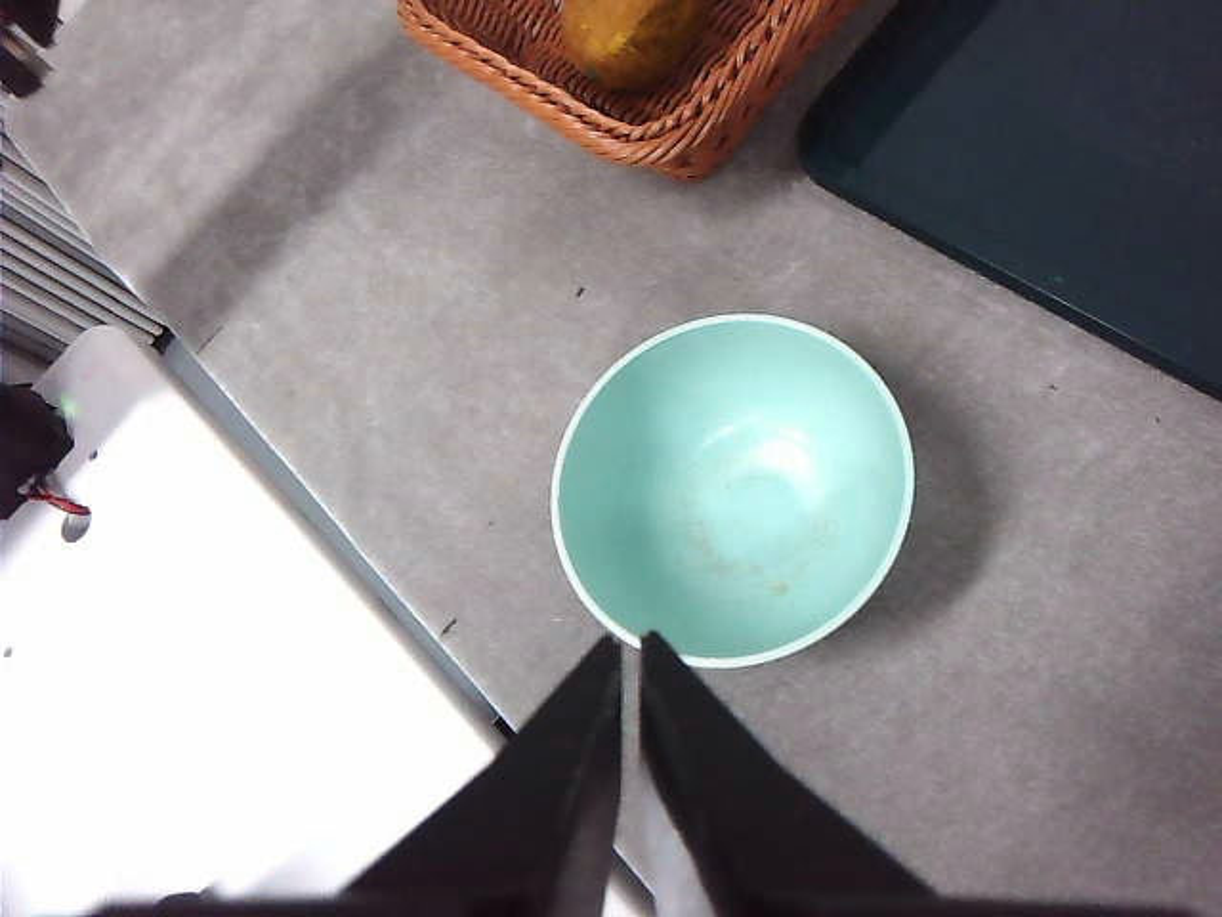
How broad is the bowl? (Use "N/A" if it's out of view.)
About 11.8 cm

